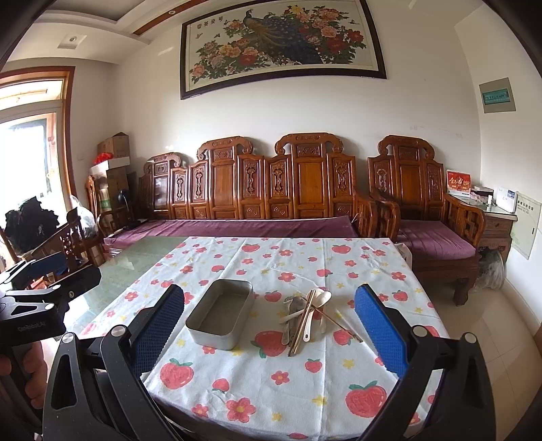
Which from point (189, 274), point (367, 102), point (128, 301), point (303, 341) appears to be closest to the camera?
point (303, 341)

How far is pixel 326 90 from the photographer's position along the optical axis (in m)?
1.321

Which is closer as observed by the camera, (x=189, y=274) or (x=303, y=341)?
(x=303, y=341)

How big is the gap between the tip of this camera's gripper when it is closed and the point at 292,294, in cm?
48.6

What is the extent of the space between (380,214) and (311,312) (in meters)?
0.913

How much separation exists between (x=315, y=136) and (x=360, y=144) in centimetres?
35.6

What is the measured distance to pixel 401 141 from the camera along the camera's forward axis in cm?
127.5

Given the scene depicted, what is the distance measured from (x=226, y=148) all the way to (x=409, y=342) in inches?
69.59

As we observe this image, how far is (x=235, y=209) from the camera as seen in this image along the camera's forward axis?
1.682 metres

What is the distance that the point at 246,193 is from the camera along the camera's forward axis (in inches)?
64.84

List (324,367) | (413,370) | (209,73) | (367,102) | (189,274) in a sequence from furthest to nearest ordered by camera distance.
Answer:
(209,73) > (367,102) > (189,274) > (324,367) > (413,370)

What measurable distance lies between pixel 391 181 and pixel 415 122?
578 mm

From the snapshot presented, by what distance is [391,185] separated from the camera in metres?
1.366

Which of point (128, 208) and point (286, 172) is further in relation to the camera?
point (128, 208)

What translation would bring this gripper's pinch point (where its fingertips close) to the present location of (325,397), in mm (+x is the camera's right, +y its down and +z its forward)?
(100, 269, 150)

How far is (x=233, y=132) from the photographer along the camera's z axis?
5.266 feet

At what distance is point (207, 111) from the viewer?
1578 millimetres

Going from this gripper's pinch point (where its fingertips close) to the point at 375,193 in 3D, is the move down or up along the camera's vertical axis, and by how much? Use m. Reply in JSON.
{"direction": "up", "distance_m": 0.287}

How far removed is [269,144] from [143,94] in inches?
61.97

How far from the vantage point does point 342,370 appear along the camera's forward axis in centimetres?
32.9

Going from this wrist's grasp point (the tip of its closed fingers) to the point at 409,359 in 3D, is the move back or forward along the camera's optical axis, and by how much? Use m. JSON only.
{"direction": "back", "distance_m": 0.073}

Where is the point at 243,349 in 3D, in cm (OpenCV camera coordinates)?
(-6.0, 26.9, 41.1)

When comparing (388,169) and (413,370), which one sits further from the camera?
(388,169)

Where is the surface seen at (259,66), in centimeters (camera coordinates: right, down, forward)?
(-8.6, -133.0, 133.4)

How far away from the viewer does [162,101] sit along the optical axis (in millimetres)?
1611

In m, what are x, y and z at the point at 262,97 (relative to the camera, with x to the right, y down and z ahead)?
(-0.058, -1.058, 1.452)

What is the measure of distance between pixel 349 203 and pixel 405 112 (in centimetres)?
92.2
